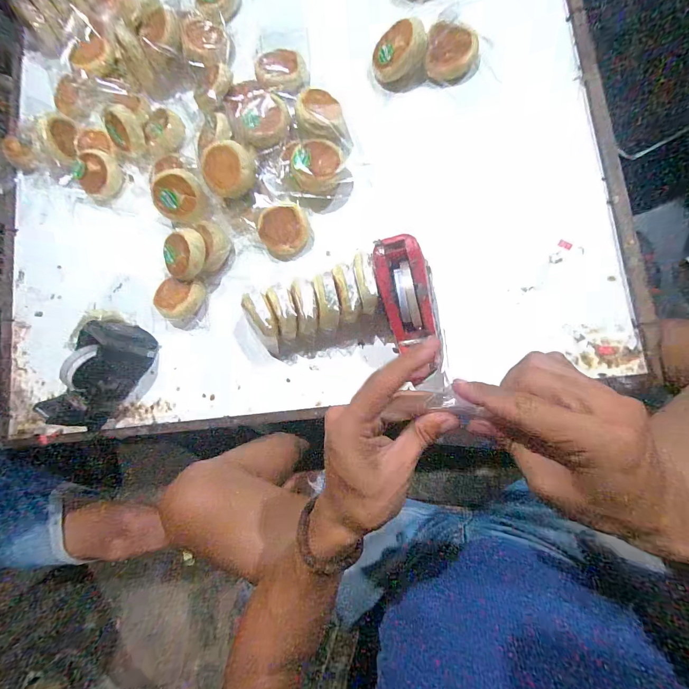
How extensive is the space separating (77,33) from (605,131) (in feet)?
3.36

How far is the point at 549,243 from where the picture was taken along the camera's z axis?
546 mm

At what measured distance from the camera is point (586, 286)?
0.53 metres

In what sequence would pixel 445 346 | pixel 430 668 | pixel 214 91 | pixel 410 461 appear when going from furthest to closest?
pixel 214 91 > pixel 445 346 > pixel 430 668 > pixel 410 461

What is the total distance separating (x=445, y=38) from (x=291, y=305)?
501mm

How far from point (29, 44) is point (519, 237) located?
1152 millimetres

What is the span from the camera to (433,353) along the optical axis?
0.687 ft

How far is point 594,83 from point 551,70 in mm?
74

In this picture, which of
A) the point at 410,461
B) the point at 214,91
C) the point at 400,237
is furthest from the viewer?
the point at 214,91

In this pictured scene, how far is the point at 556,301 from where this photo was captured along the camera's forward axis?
1.760 ft

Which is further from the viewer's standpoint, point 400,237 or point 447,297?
point 447,297

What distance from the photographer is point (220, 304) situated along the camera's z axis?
641 mm

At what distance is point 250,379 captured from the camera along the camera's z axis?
627 millimetres

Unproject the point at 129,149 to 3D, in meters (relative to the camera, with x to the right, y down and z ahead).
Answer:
(-0.419, -0.379, 0.665)

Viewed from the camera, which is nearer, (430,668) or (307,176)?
(430,668)

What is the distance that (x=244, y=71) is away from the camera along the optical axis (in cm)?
64.5

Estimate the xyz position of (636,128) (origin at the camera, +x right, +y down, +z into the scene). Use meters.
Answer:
(0.436, -0.323, 0.511)

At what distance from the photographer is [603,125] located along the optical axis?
546mm

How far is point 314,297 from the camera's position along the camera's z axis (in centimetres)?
53.6

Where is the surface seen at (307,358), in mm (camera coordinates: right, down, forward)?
(-66, 25, 608)

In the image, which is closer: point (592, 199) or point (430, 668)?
point (430, 668)

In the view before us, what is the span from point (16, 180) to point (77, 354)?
19.12 inches

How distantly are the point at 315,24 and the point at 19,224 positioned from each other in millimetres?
735
